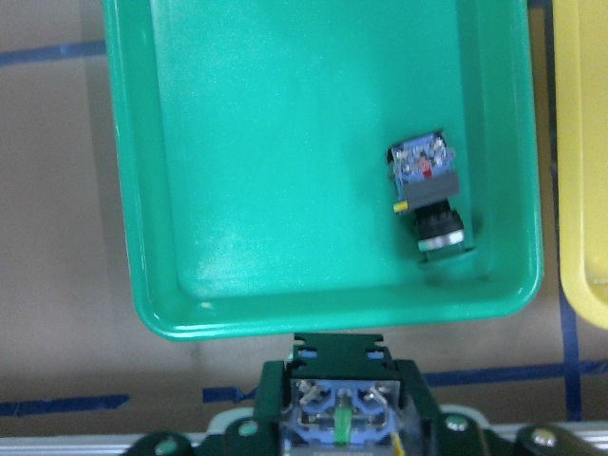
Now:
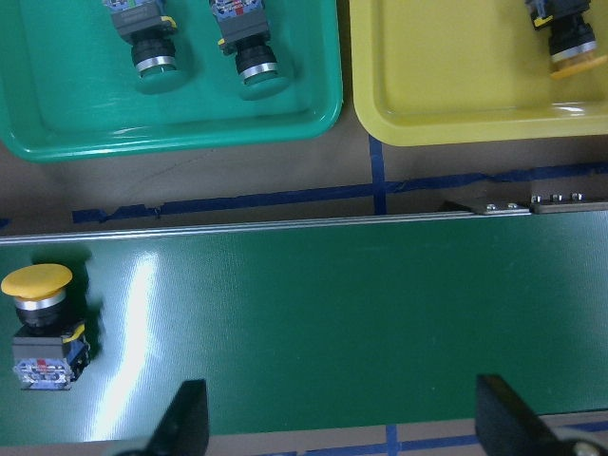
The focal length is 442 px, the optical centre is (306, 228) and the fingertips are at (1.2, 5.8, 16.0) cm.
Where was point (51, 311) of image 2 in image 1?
out of view
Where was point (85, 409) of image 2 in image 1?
out of view
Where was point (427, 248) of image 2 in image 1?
out of view
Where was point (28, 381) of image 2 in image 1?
out of view
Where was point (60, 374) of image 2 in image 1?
out of view
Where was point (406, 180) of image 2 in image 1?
[604, 359]
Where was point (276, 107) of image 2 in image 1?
[451, 274]
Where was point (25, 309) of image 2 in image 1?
out of view
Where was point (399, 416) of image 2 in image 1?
out of view
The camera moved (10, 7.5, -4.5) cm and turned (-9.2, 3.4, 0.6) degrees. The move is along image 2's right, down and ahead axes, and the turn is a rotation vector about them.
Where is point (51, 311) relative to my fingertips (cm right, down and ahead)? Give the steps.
Match in image 1: out of view, so can't triangulate
Depth by eye ≈ 28.3 cm
Right of the camera = (x - centre x) * depth / focal length = (51 - 306) * 28.3 / 442 = -16.3 cm
Down from the camera = (y - centre y) * depth / focal length = (311 - 228) * 28.3 / 442 = 5.3 cm
Offset = (right, down, depth) - fingertips = (-16.3, 5.3, 28.3) - (1.2, 5.8, 16.0) = (-17.5, -0.5, 12.3) cm
Between the fingers? no
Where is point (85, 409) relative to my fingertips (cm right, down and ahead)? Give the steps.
Match in image 1: out of view, so can't triangulate
Depth by eye ≈ 31.4 cm
Right of the camera = (x - centre x) * depth / focal length = (85 - 306) * 31.4 / 442 = -15.7 cm
Down from the camera = (y - centre y) * depth / focal length = (409 - 228) * 31.4 / 442 = 12.9 cm
Offset = (right, down, depth) - fingertips = (-15.7, 12.9, 31.4) - (1.2, 5.8, 16.0) = (-16.9, 7.1, 15.4) cm
Between the fingers? no
